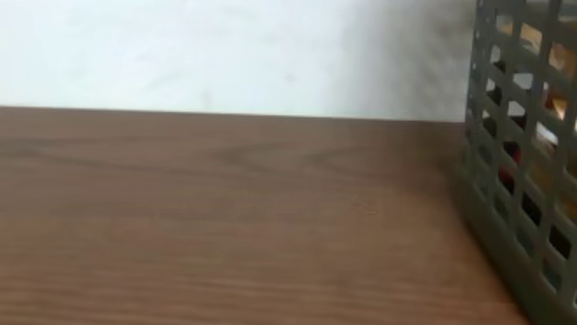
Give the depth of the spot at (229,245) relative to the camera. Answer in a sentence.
From where the picture was taken, the spot at (229,245) is about 410mm away.

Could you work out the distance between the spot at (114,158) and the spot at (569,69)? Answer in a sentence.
Measured in 3D, the distance from the spot at (114,158) to the spot at (569,69) is 379mm.

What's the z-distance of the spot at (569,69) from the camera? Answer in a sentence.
The range from the camera to the spot at (569,69) is 301mm.

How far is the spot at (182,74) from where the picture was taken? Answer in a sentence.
The picture puts the spot at (182,74) at a depth of 606mm.

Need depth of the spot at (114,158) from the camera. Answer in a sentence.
The spot at (114,158) appears at a camera distance of 520mm.

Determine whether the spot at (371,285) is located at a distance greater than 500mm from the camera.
nope

